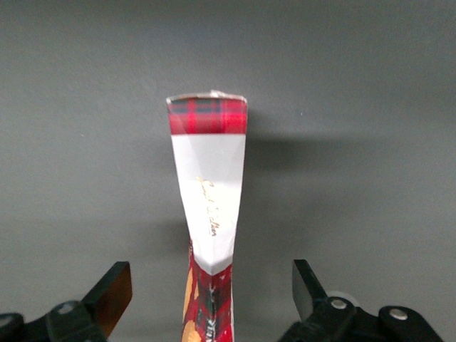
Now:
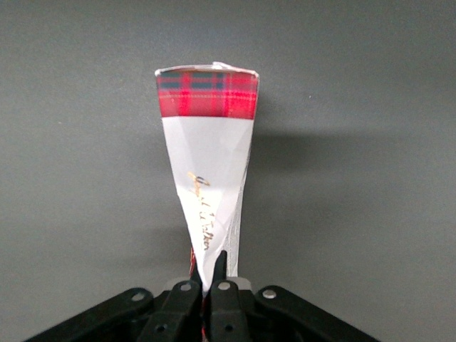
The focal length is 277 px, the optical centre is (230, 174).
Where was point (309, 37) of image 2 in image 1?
[300, 62]
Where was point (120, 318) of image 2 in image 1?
on the gripper
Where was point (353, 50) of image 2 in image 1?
[338, 73]
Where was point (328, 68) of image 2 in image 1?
[316, 89]
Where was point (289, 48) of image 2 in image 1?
[283, 71]
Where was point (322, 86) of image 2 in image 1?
[312, 104]
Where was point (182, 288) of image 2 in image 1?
on the gripper
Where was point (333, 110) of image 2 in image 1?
[322, 125]
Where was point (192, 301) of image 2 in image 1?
on the gripper
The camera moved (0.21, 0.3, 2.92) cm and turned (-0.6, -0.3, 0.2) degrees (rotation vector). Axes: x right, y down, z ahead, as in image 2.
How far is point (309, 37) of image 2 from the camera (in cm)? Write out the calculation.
Match in image 1: (300, 62)
Lens distortion: small
Corrected for the turn = (300, 62) rotated by (0.6, 0.3, -0.2) degrees = (301, 58)
Shift in y = 58 - 37 = 21 px
Pixels from centre = 58 - 174 = -116 px
Depth = (focal length * move down - pixels from centre * move ahead) / shift = (277 * 0.3 - (-116) * 2.92) / 21 = (83.1 - (-338.72)) / 21 = 421.82 / 21 = 20.1 cm
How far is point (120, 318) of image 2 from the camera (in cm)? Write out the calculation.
Match in image 1: it moves with the camera, so can't triangulate
Depth ~ 9.7 cm
